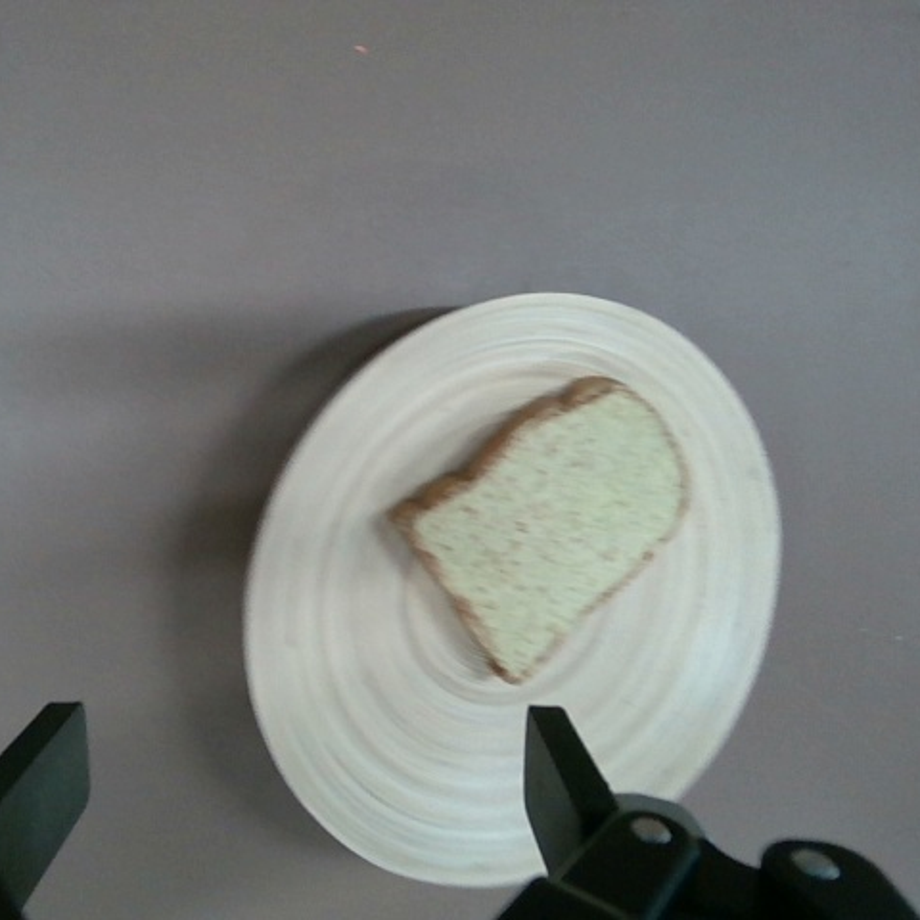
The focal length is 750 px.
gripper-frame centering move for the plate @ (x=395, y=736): 31 millimetres right, 91 millimetres down.
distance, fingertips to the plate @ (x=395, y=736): 223 millimetres.
